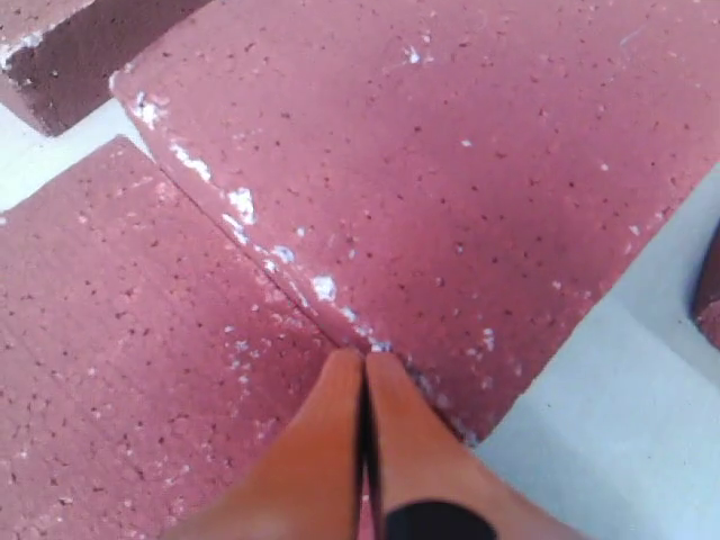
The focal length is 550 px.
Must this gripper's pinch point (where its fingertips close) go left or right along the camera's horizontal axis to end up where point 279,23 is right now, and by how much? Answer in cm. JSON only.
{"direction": "left", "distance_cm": 2.2}

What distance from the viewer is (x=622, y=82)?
0.144 metres

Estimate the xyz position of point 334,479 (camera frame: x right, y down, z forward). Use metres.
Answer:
(-0.003, 0.030, 0.070)

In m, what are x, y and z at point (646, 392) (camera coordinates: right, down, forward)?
(0.119, 0.061, 0.231)

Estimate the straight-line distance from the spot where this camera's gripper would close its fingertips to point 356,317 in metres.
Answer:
0.016

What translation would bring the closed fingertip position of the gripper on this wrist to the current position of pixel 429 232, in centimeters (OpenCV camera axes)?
(1.5, -3.5, 0.7)

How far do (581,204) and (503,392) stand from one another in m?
0.048

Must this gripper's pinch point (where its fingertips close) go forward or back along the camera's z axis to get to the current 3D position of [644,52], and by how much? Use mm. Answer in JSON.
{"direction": "forward", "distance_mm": 29}

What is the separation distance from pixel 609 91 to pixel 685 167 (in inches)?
1.04

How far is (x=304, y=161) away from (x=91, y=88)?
0.137 meters

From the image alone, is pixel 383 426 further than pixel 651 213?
No

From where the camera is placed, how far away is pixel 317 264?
124 millimetres

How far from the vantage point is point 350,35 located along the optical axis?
0.474ft

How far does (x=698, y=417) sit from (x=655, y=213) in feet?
0.476

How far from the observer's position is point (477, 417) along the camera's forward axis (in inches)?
4.50

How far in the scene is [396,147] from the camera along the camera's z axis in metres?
0.134

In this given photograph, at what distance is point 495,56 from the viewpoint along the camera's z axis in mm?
145

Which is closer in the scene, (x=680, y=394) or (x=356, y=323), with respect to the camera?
(x=356, y=323)

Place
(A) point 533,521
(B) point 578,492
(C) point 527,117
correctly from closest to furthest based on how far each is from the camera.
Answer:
(A) point 533,521
(C) point 527,117
(B) point 578,492

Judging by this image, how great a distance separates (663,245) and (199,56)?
222 mm

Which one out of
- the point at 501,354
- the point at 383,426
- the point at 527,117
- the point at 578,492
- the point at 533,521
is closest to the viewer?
the point at 533,521

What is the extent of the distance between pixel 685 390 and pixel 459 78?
178 millimetres

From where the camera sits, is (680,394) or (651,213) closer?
(651,213)

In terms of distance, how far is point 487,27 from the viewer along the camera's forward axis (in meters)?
0.148

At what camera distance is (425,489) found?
0.067m

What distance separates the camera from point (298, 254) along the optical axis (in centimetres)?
12.4

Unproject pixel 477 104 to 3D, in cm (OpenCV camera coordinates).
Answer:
(3.0, -3.5, 14.0)
